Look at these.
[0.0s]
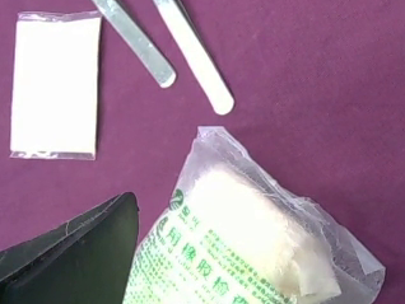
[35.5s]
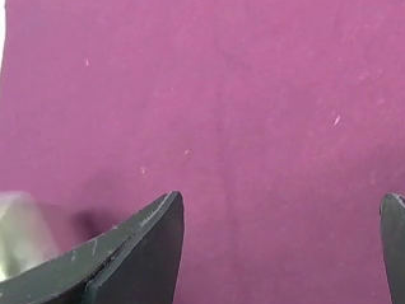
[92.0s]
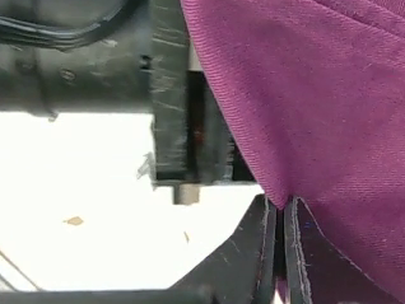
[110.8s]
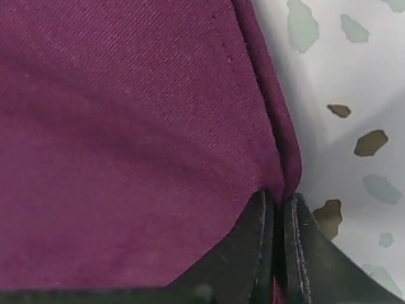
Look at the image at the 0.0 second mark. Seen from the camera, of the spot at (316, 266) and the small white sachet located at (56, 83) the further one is the small white sachet located at (56, 83).
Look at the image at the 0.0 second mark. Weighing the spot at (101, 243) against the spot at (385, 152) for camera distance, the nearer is the spot at (101, 243).
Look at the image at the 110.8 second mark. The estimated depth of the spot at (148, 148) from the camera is 148 mm.
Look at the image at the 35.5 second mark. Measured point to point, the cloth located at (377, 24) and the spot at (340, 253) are 135 mm apart.
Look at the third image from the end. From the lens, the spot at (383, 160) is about 259 mm away.
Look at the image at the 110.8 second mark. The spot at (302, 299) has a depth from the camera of 73 mm.
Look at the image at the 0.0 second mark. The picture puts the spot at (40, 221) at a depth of 271 mm.
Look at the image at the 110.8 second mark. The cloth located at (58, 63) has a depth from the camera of 144 mm.
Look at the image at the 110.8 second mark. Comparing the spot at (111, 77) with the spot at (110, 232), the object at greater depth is the spot at (110, 232).
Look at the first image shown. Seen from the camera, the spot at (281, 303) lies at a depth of 170 mm.
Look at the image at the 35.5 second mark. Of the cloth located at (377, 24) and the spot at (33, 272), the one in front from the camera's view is the spot at (33, 272).
